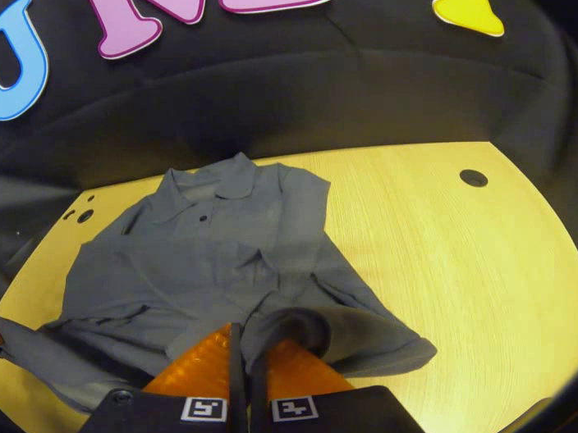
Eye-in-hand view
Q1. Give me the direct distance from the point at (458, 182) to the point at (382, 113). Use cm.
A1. 19.3 centimeters.

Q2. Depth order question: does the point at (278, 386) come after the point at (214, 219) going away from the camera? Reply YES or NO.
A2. NO.

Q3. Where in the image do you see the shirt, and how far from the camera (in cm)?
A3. (206, 257), 31.3 centimeters

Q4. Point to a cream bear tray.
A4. Not in the image.

